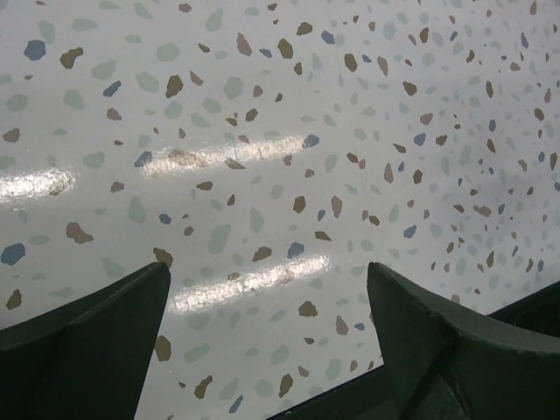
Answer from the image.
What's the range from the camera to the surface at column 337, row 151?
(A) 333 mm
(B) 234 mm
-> A
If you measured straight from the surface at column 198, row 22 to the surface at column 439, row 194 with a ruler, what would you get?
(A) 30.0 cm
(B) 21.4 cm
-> A
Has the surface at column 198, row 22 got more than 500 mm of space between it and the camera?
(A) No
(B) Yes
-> A
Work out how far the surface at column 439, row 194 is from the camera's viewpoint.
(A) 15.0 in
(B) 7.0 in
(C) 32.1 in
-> A
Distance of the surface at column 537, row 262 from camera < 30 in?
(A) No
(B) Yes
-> B
